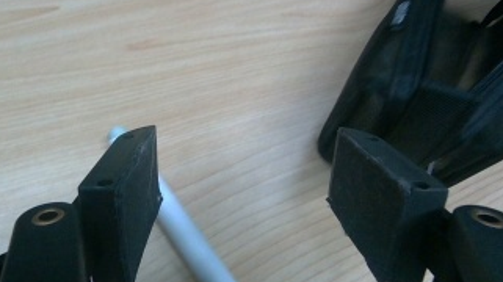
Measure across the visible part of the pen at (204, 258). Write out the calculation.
True size ≈ 1.2 cm
Edges: (190, 269), (213, 253)
Size in pixels = √((213 − 190)² + (269 − 253)²) = 28 px
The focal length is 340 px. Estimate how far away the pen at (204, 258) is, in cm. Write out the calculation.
Distance = focal length × true size ÷ size in pixels = 340 × 1.2 ÷ 28 = 14.6 cm
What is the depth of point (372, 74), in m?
0.15
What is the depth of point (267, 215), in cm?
16.9
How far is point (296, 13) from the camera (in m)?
0.26
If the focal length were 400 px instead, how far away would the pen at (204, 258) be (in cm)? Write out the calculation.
Distance = focal length × true size ÷ size in pixels = 400 × 1.2 ÷ 28 = 17.1 cm
